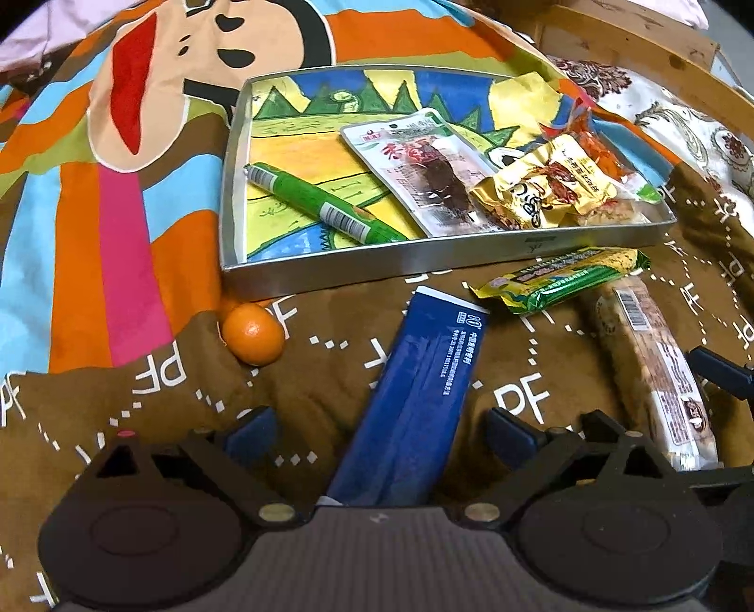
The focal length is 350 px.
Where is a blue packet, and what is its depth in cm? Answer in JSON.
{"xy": [394, 462], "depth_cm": 12.9}
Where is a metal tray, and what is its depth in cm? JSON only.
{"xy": [278, 277], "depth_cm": 17.4}
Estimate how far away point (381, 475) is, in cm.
12.5
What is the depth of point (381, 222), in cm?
19.6
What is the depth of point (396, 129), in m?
0.26
